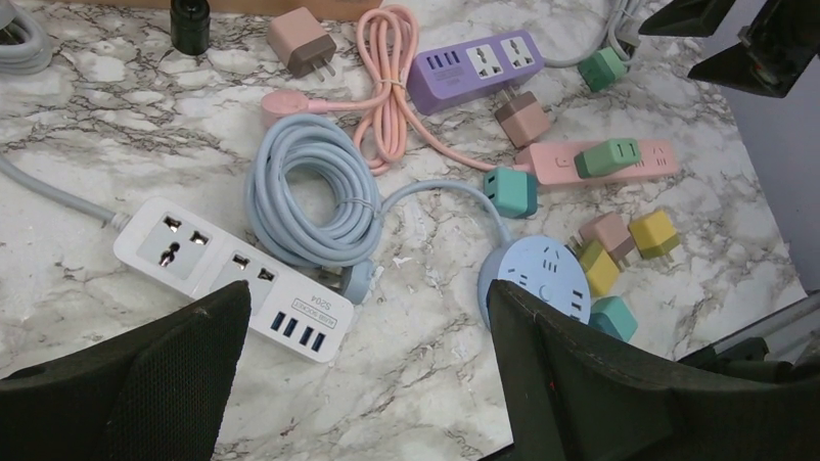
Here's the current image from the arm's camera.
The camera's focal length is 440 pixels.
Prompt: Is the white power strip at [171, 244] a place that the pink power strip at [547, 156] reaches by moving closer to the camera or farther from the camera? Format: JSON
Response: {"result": "closer"}

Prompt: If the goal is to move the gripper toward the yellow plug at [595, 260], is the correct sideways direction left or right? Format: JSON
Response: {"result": "right"}

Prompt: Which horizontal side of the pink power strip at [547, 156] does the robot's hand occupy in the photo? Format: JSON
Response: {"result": "left"}

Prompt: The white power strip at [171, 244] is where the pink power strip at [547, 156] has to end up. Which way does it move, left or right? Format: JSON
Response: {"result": "left"}

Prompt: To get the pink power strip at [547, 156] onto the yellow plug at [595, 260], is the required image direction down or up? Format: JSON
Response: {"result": "down"}

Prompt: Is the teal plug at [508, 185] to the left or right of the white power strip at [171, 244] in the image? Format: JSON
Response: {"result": "right"}

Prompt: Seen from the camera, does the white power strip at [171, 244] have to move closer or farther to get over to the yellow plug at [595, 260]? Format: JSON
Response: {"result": "farther"}

